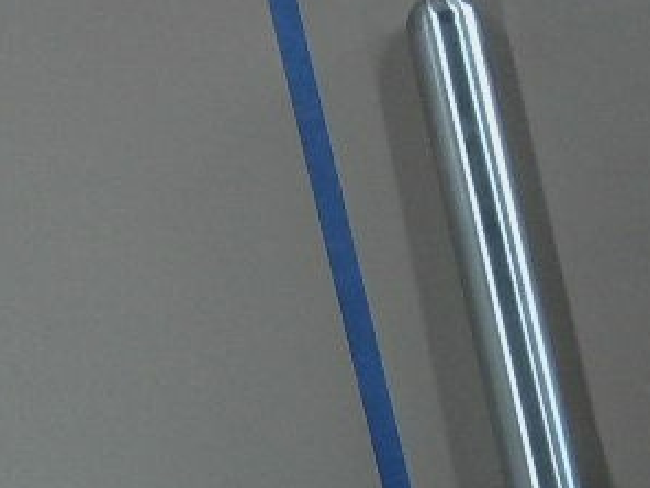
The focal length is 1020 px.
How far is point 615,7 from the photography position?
0.354 metres

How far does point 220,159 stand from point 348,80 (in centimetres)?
5.2

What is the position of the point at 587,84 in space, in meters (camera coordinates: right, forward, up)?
(0.090, 0.356, 0.055)

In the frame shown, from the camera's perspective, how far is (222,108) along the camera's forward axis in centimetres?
34.9

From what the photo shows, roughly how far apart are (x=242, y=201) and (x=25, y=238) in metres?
0.076

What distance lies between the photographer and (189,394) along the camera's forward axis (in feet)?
1.168

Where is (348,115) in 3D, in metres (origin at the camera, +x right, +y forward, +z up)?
(0.008, 0.352, 0.044)

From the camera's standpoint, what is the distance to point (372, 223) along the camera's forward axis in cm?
35.5

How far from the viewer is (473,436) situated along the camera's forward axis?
362 millimetres

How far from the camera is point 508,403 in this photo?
1.136 feet

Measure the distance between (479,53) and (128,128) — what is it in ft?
0.399

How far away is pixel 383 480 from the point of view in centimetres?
36.2

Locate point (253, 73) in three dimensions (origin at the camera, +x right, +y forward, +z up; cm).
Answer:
(-2.5, 34.9, 5.9)

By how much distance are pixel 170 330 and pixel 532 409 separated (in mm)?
125

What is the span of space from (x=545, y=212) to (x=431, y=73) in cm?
6.3

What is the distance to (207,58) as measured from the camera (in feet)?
1.141

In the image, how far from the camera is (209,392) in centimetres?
35.6

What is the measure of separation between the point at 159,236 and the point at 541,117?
13.8cm
